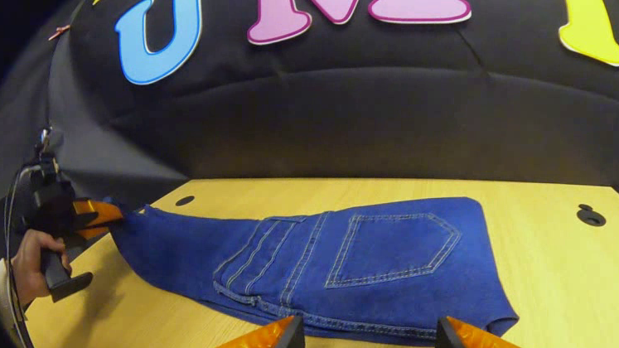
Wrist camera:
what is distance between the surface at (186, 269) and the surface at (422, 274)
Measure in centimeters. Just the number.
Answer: 29.4
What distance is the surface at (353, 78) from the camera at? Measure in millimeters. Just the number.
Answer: 394
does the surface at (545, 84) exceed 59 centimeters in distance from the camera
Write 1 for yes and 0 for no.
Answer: 0
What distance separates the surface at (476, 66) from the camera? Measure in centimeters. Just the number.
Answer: 30.7
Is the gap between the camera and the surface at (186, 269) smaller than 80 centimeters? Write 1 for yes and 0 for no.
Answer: 1
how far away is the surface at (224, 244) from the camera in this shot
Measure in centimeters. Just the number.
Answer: 33.3
